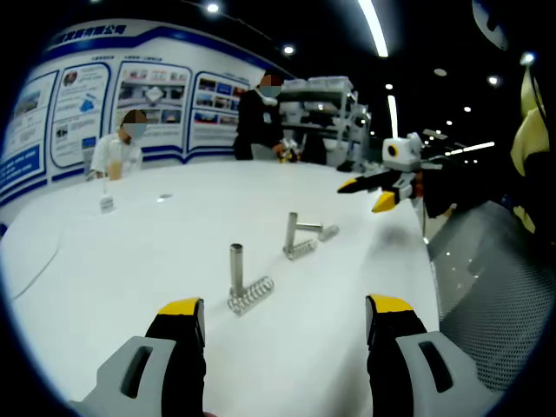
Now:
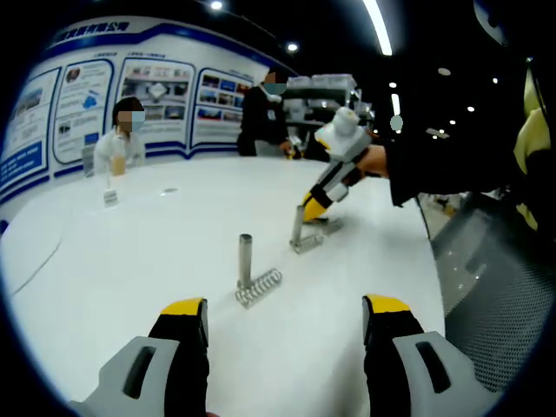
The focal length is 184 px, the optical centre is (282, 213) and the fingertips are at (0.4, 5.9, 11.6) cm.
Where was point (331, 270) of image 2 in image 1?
[325, 276]
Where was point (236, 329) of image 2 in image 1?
[230, 335]
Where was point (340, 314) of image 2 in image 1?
[335, 320]
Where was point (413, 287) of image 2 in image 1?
[408, 290]
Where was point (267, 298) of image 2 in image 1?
[260, 305]
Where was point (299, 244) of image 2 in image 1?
[292, 251]
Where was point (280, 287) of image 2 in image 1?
[272, 294]
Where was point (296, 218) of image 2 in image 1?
[289, 225]
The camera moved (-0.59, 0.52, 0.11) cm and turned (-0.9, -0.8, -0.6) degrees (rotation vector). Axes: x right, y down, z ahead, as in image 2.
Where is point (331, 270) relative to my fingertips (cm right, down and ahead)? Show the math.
Match in image 1: (325, 276)
Lens distortion: small
Corrected for the turn = (325, 276) rotated by (0.9, 0.8, 0.6) degrees = (327, 273)
Parallax in x = 327 − 331 = -4 px, too small to triangulate
Depth by eye ≈ 21.6 cm
Right of the camera ≈ 6.1 cm
Down from the camera ≈ 7.1 cm
Offset = (right, down, depth) − fingertips = (6.1, 7.1, 21.6) − (0.4, 5.9, 11.6) = (5.7, 1.2, 10.0) cm
Between the fingers? no
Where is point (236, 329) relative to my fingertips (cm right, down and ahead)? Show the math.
Match in image 1: (230, 335)
Lens distortion: too large to triangulate
Depth by eye ≈ 12.7 cm
Right of the camera ≈ -3.7 cm
Down from the camera ≈ 9.6 cm
Offset = (right, down, depth) − fingertips = (-3.7, 9.6, 12.7) − (0.4, 5.9, 11.6) = (-4.1, 3.7, 1.1) cm
Between the fingers? no
